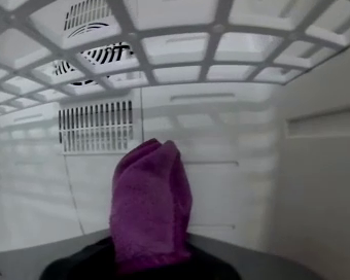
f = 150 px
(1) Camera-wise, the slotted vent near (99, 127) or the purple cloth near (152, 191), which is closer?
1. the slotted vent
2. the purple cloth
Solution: 2
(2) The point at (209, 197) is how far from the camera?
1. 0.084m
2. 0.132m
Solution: 2
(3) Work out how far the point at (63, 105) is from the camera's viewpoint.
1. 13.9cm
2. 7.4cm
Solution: 1
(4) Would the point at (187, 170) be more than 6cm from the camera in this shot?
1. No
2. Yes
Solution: 2
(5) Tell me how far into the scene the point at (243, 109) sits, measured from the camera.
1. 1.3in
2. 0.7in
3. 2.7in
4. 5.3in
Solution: 4
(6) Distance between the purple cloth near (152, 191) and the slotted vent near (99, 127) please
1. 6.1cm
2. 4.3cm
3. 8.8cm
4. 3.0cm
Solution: 3
